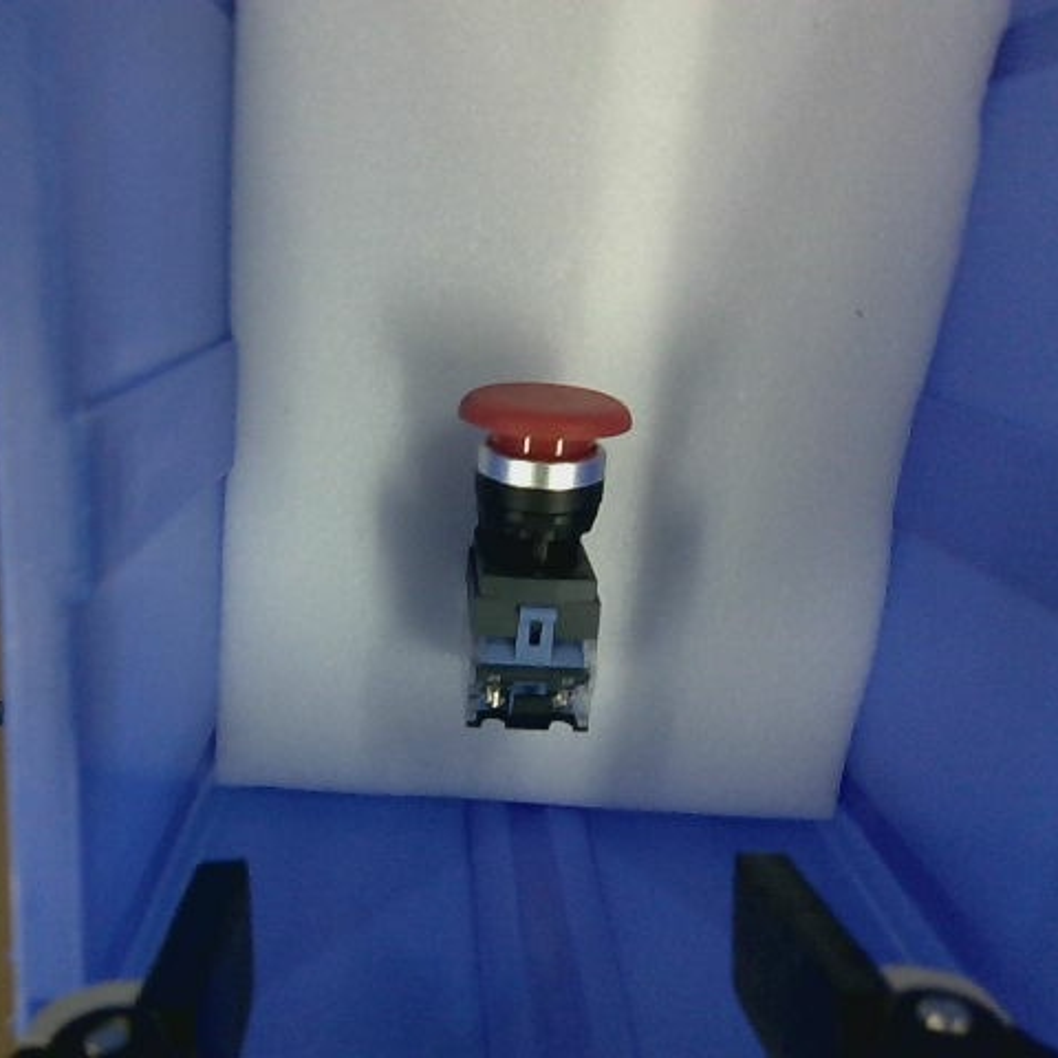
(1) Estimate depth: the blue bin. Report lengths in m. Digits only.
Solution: 0.245
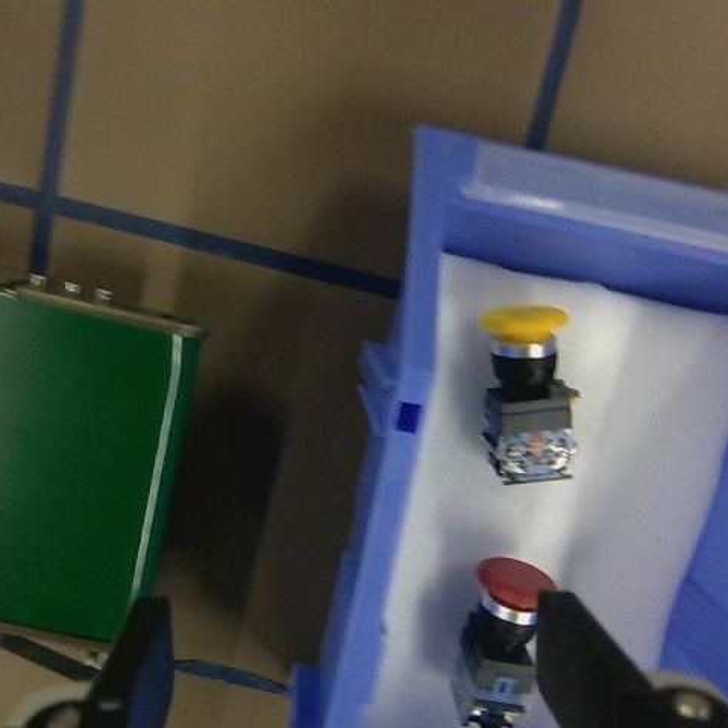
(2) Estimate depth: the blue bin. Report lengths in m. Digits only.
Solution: 0.308
